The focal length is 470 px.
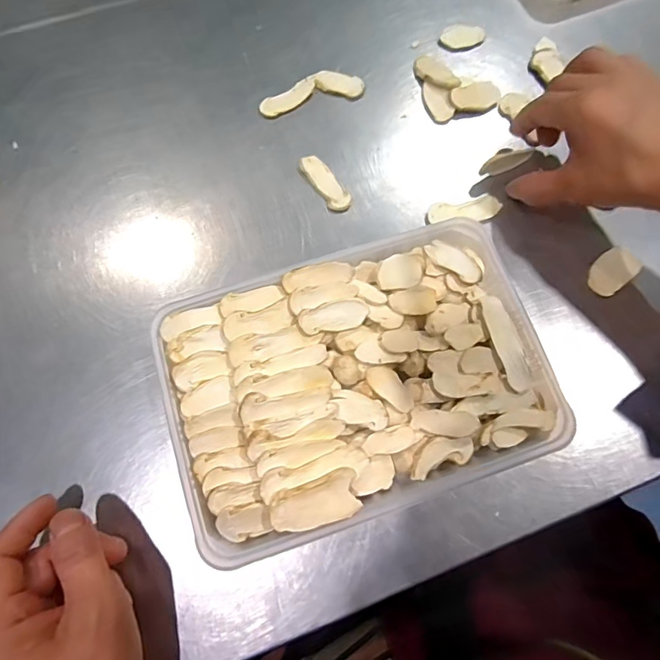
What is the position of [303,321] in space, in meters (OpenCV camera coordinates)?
(-0.017, -0.006, 0.295)

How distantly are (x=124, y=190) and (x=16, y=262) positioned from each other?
98mm

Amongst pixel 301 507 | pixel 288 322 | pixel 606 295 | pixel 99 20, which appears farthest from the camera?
pixel 99 20

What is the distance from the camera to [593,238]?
34.5 cm

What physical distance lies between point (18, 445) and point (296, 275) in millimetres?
209

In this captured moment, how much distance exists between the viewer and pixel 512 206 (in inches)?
13.66

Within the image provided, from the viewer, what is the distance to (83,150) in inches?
14.56

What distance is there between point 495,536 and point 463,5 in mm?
427

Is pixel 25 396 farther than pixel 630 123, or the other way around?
pixel 25 396

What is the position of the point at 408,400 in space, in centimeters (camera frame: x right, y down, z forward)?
(4.9, 4.3, 29.4)

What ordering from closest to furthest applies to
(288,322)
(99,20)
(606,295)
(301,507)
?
(301,507)
(288,322)
(606,295)
(99,20)

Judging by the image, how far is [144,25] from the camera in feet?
1.317

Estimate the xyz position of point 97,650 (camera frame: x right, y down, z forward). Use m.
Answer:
(-0.108, 0.148, 0.226)

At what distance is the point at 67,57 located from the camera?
379 mm

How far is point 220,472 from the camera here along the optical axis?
0.912 feet

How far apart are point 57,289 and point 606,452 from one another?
387 millimetres

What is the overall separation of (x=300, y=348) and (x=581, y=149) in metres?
0.214

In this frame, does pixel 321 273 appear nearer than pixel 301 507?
No

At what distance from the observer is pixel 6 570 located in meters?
0.235

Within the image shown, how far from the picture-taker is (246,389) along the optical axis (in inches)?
10.99

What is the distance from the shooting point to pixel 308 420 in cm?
28.3

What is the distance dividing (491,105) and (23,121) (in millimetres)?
373
